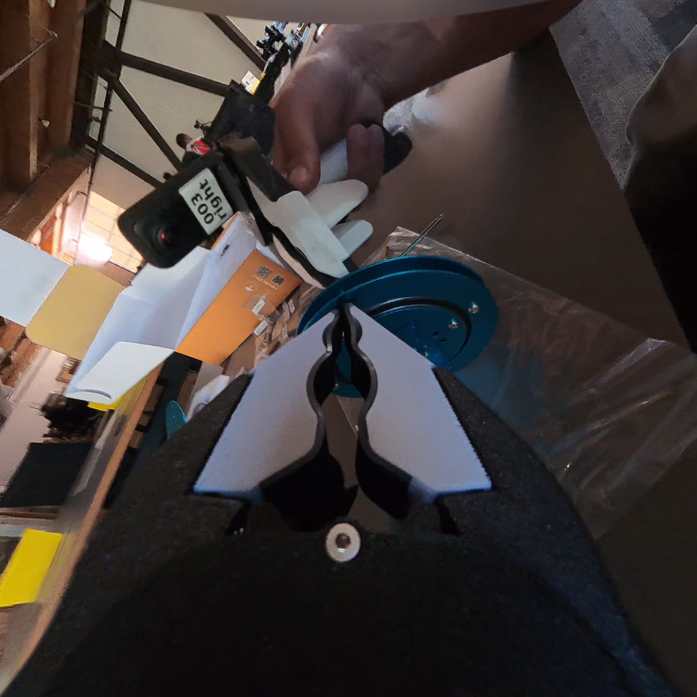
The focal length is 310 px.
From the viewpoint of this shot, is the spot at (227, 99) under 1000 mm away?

Nope

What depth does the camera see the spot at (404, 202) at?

360 mm

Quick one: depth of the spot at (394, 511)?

77 mm

